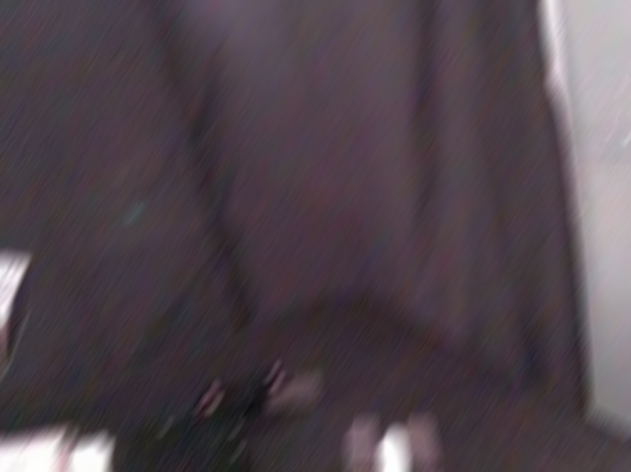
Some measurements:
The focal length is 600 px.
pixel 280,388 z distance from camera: 39.9 centimeters
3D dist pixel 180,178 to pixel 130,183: 6.1 centimeters
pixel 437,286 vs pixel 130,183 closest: pixel 130,183
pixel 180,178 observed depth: 76.7 centimeters
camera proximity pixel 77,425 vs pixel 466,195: pixel 77,425
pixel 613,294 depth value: 81.1 centimeters
